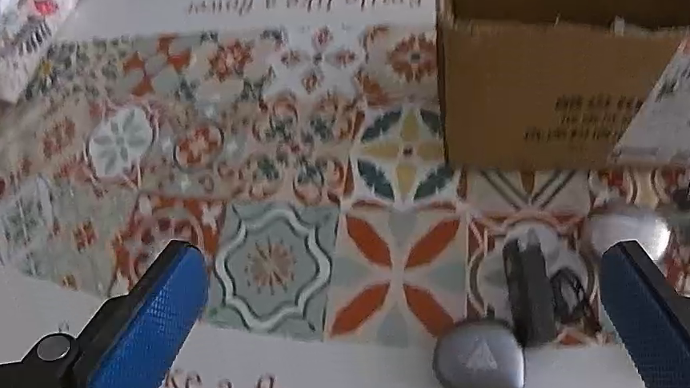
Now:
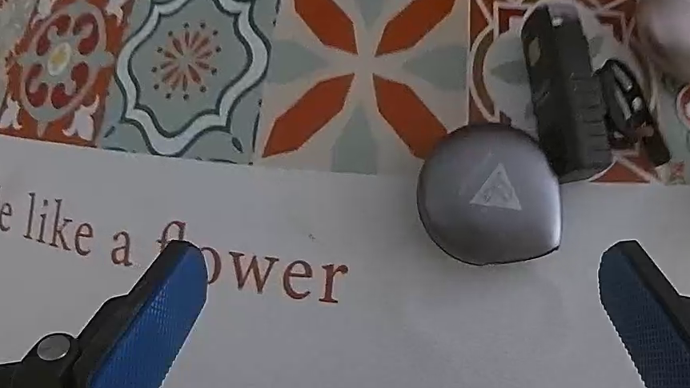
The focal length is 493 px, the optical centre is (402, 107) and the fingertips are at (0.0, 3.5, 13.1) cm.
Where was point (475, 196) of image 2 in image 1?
[469, 360]
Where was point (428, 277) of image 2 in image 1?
out of view
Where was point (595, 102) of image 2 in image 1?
[547, 300]
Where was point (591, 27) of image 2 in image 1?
[550, 245]
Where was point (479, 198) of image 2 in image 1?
[472, 362]
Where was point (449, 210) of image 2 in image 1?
[453, 369]
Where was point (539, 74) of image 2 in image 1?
[512, 281]
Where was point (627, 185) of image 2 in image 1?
[574, 347]
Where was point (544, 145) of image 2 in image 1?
[514, 328]
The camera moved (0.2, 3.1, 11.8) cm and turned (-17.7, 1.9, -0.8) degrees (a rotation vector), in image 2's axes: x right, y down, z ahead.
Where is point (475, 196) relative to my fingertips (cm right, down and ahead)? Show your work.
Match in image 1: (469, 360)
Lens distortion: too large to triangulate
Estimated depth ≈ 17.3 cm
Right of the camera = (x − centre x) × depth ÷ focal length = (475 − 402) × 17.3 ÷ 493 = 2.6 cm
Down from the camera = (y − centre y) × depth ÷ focal length = (196 − 107) × 17.3 ÷ 493 = 3.1 cm
Offset = (right, down, depth) − fingertips = (2.6, 3.1, 17.3) − (0.0, 3.5, 13.1) = (2.6, -0.4, 4.2) cm
Between the fingers? no
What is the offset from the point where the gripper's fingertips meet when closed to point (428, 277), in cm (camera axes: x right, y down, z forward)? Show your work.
Match in image 1: out of view, so can't triangulate
Estimated depth ≈ 19.1 cm
Right of the camera ≈ 1.0 cm
Down from the camera ≈ 6.9 cm
Offset = (right, down, depth) − fingertips = (1.0, 6.9, 19.1) − (0.0, 3.5, 13.1) = (1.0, 3.4, 6.0) cm
Between the fingers? no
